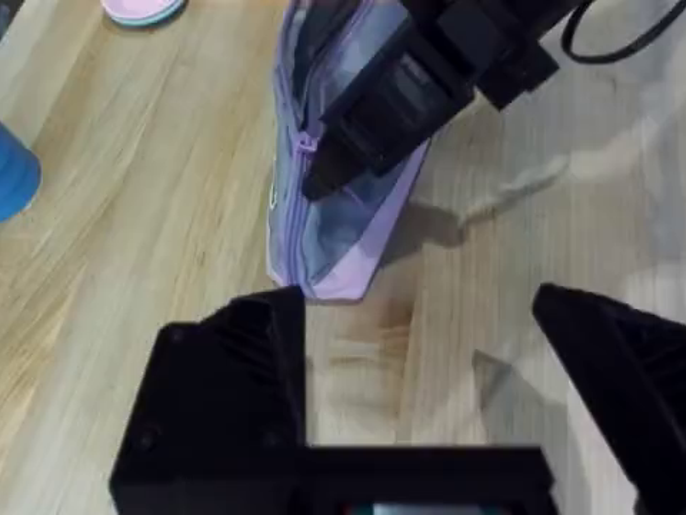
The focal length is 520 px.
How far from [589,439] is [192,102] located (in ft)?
1.193

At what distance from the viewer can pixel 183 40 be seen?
447 millimetres

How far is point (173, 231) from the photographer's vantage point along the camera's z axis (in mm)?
366

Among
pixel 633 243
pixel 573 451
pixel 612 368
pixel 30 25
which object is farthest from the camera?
pixel 30 25

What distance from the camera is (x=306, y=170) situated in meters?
0.272

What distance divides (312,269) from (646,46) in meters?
0.318

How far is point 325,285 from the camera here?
313 millimetres

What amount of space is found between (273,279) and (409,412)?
0.119m

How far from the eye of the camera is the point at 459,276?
341 millimetres

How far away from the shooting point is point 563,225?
35.3 cm

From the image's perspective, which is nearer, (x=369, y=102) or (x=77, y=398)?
(x=369, y=102)

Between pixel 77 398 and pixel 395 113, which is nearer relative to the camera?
pixel 395 113

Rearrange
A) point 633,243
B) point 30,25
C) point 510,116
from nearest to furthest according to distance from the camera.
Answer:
1. point 633,243
2. point 510,116
3. point 30,25

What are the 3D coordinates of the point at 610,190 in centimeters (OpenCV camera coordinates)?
(17.8, -4.4, 36.3)

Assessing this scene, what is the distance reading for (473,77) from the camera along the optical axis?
8.24 inches

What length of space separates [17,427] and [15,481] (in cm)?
3.2

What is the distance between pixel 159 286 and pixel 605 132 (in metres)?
0.330

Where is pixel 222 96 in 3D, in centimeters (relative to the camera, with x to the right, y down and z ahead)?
(-9.8, -13.0, 41.7)

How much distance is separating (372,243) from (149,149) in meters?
0.205

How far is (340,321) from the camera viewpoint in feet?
1.087

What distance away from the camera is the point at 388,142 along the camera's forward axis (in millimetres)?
228

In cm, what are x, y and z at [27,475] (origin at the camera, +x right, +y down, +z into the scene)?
(-19.0, 13.1, 29.8)
